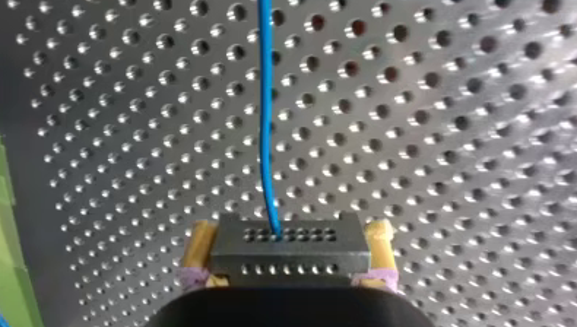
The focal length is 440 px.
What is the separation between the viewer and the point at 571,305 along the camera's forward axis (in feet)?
0.874

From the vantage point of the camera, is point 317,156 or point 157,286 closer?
point 317,156

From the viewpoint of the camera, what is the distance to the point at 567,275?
0.257 m

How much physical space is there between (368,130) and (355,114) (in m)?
0.012

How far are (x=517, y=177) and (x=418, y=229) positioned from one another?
0.061m

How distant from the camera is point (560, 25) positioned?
0.195 m

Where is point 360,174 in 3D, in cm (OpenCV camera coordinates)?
(4.2, 0.6, 25.5)

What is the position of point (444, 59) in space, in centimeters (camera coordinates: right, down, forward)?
(7.5, -5.0, 21.3)

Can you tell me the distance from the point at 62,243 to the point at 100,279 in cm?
4.1

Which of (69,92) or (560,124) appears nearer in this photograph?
(560,124)

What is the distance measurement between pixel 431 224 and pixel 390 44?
10.9 centimetres

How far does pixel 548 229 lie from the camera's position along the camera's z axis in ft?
0.805

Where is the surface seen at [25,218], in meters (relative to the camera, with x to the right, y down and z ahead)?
(-0.199, 0.041, 0.332)

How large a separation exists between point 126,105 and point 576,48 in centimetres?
23.5

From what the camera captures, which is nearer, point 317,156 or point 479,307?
point 317,156

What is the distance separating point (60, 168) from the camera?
0.981ft

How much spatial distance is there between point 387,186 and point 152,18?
15.8cm

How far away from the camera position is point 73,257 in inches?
13.46

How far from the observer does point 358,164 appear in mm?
250

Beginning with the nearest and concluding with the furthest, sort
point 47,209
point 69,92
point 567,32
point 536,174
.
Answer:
point 567,32, point 536,174, point 69,92, point 47,209

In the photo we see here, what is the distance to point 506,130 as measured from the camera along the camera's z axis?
22.3cm

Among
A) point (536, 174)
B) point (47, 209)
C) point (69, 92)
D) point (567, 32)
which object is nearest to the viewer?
point (567, 32)

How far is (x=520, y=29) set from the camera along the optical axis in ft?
0.656
